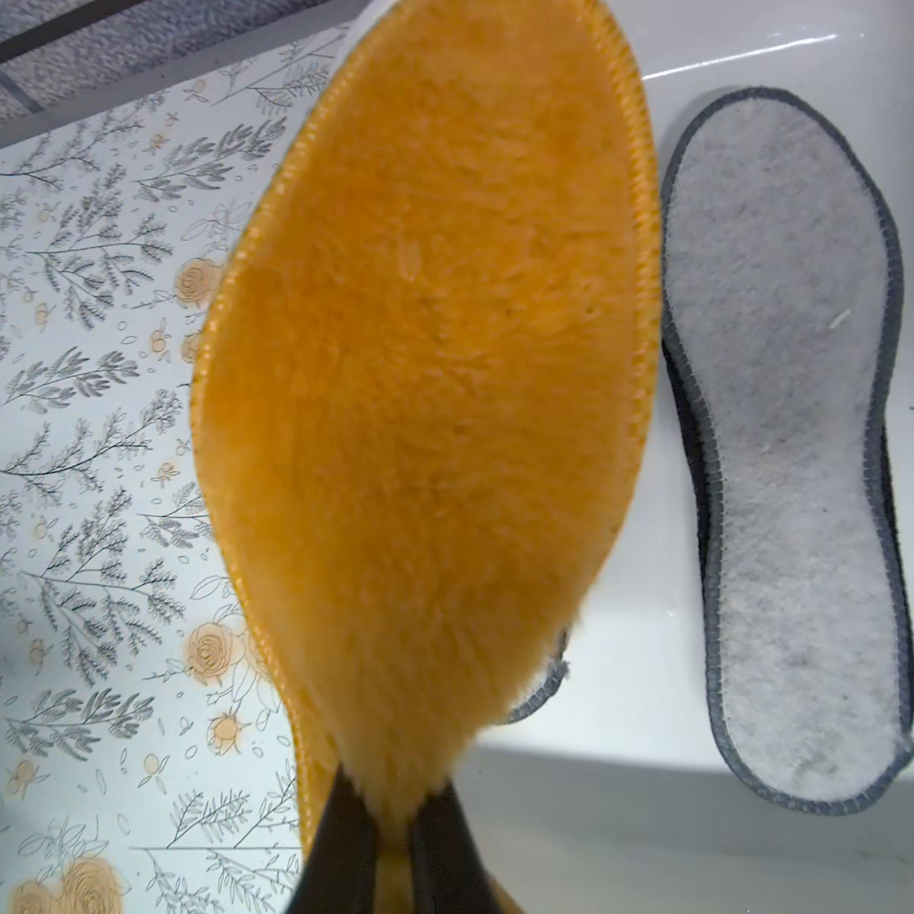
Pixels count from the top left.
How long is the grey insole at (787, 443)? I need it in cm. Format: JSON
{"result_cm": 26.0}

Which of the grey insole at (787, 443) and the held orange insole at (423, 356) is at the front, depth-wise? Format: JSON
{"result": "held orange insole"}

